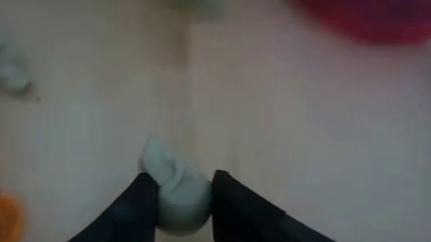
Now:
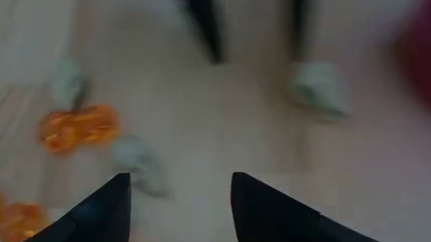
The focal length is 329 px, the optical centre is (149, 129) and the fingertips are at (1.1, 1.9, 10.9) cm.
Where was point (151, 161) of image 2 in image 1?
[7, 51]
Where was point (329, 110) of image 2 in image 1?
[204, 1]
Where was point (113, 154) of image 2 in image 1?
out of view
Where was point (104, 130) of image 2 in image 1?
out of view
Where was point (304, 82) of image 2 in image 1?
out of view
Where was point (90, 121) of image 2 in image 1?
out of view
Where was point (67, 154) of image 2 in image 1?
out of view
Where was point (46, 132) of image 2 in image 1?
out of view
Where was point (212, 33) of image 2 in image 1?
out of view
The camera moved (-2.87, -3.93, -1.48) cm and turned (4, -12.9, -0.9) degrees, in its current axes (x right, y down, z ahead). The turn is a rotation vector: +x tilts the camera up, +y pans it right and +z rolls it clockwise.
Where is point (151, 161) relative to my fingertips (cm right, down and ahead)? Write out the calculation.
Match in image 1: (7, 51)
Lens distortion: small
Corrected for the turn = (7, 51) rotated by (-4, 12.9, 0.9) degrees = (91, 78)
Disparity in y = 78 - 161 = -83 px
Pixels from centre = 78 - 129 = -51 px
Depth = (focal length · move down - pixels from centre · move ahead) / disparity = (329 · (-3.93) - (-51) · (-1.48)) / (-83) = (-1292.97 - 75.48) / (-83) = -1368.45 / (-83) = 16.5 cm
Right of the camera = (x - centre x) · depth / focal length = (151 - 149) · 16.5 / 329 = 0.1 cm
Down from the camera = (y - centre y) · depth / focal length = (161 - 129) · 16.5 / 329 = 1.6 cm
Offset = (right, down, depth) - fingertips = (0.1, 1.6, 16.5) - (1.1, 1.9, 10.9) = (-1.0, -0.3, 5.6) cm
Between the fingers? no
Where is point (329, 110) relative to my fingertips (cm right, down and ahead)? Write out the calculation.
Match in image 1: (204, 1)
Lens distortion: small
Corrected for the turn = (204, 1) rotated by (-4, 12.9, 0.9) degrees = (284, 21)
Disparity in y = 21 - 110 = -89 px
Pixels from centre = 21 - 129 = -108 px
Depth = (focal length · move down - pixels from centre · move ahead) / disparity = (329 · (-3.93) - (-108) · (-1.48)) / (-89) = (-1292.97 - 159.84) / (-89) = -1452.81 / (-89) = 16.3 cm
Right of the camera = (x - centre x) · depth / focal length = (329 - 149) · 16.3 / 329 = 8.9 cm
Down from the camera = (y - centre y) · depth / focal length = (110 - 129) · 16.3 / 329 = -0.9 cm
Offset = (right, down, depth) - fingertips = (8.9, -0.9, 16.3) - (1.1, 1.9, 10.9) = (7.8, -2.8, 5.4) cm
Between the fingers? no
